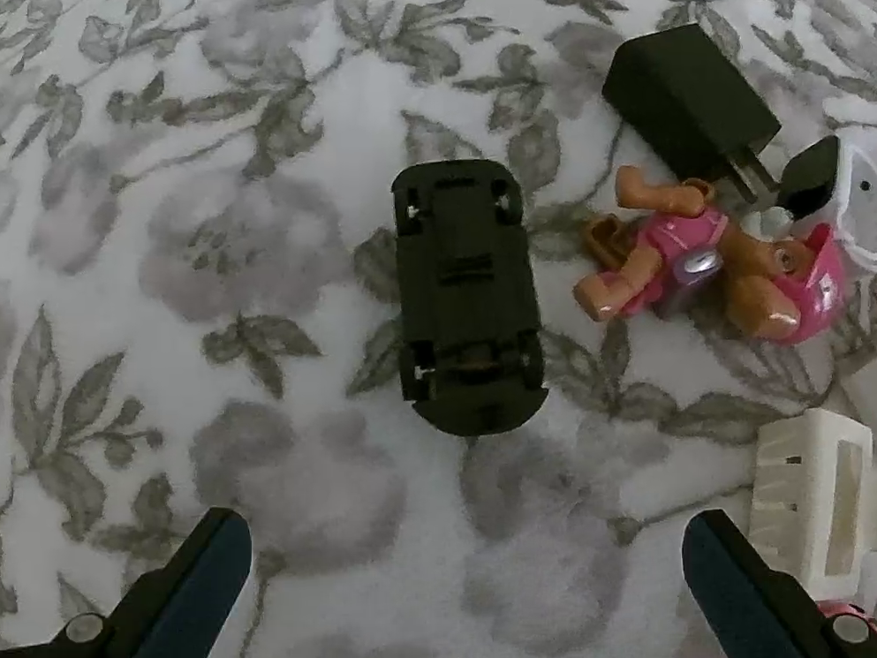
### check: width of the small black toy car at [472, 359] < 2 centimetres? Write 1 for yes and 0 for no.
0

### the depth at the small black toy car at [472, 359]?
0.128 metres

